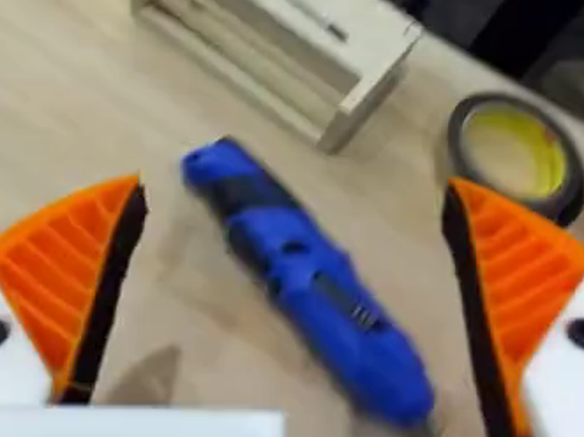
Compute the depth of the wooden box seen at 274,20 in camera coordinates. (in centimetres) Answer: 44cm.
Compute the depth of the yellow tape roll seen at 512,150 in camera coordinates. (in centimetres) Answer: 50cm.
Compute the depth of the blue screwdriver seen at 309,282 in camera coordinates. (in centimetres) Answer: 36cm.
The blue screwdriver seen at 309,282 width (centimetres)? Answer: 5cm.
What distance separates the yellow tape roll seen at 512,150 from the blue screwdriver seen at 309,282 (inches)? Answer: 9in.
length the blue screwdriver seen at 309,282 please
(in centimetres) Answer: 22cm.
